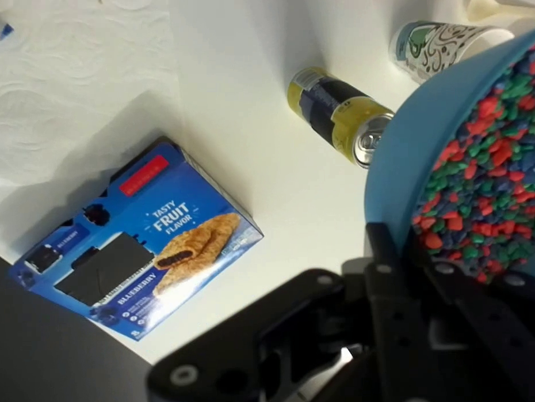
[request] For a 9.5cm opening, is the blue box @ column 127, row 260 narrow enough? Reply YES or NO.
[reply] NO
